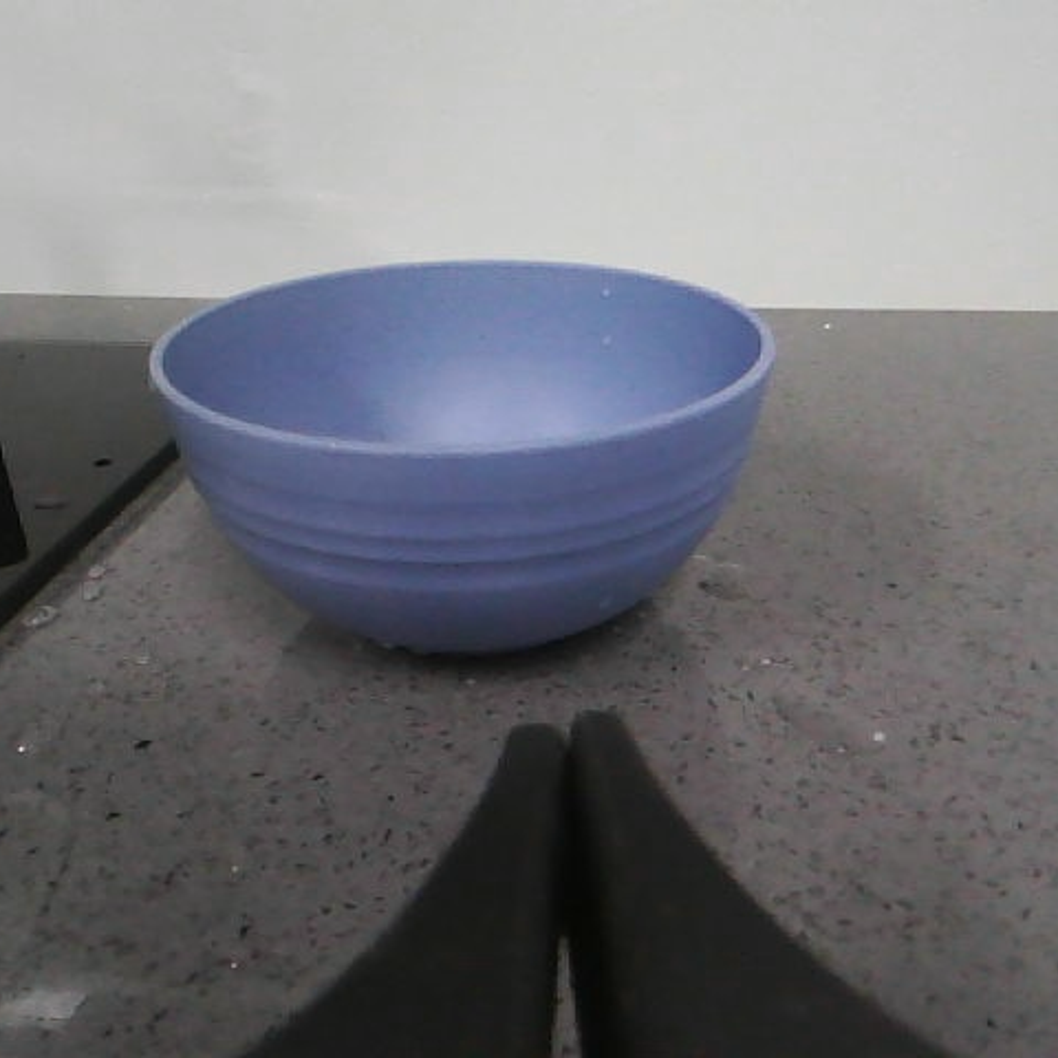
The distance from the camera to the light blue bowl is 0.198 metres.
